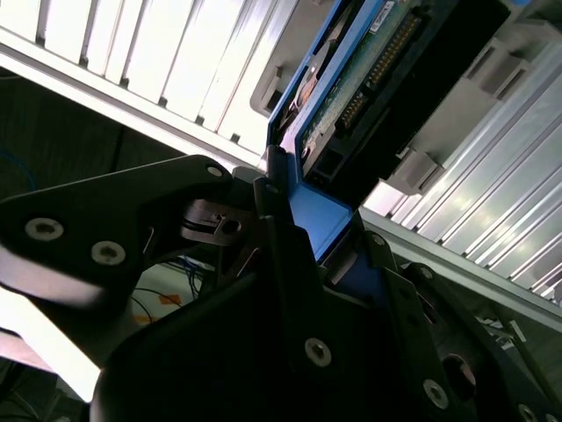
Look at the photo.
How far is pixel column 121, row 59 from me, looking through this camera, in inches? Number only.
12.9
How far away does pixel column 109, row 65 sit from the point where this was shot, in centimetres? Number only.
33.0
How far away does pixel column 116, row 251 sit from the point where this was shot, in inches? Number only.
2.8
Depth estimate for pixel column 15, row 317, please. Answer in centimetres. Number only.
7.0
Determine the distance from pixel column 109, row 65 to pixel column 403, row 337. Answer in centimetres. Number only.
35.8
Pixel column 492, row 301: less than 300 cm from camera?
yes
